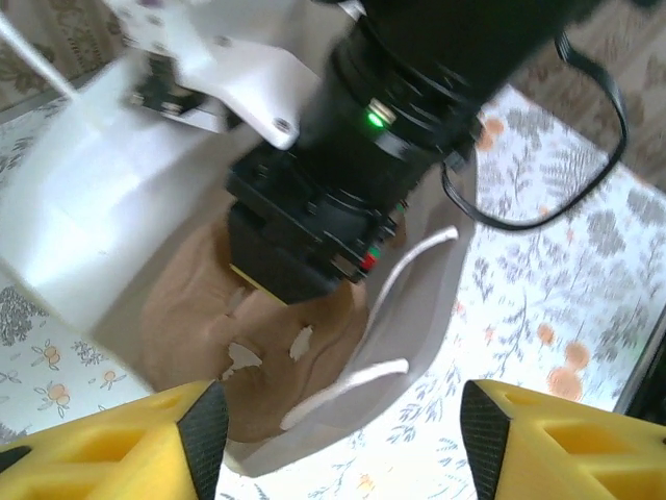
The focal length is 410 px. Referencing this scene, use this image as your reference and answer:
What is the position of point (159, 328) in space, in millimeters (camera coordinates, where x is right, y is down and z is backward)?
(-87, 38, -199)

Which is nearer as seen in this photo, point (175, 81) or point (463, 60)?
point (463, 60)

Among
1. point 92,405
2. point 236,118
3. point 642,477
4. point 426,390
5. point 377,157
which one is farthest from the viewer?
point 426,390

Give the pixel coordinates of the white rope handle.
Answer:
(404, 261)

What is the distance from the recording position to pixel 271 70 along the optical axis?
0.171 m

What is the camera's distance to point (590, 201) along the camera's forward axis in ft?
1.787

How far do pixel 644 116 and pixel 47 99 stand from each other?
31.88 inches

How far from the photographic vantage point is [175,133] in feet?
0.641

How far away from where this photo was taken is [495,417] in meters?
0.076

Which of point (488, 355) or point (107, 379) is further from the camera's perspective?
point (488, 355)

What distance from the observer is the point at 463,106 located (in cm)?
12.8

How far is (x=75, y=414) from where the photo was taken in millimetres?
346

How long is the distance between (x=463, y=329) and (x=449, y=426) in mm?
100

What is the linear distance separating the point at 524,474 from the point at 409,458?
0.344 m

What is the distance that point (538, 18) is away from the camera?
0.106 metres

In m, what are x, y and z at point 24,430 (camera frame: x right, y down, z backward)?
(-0.260, 0.150, -0.335)

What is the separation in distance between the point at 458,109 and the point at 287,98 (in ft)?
0.238

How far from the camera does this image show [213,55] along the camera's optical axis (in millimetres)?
169
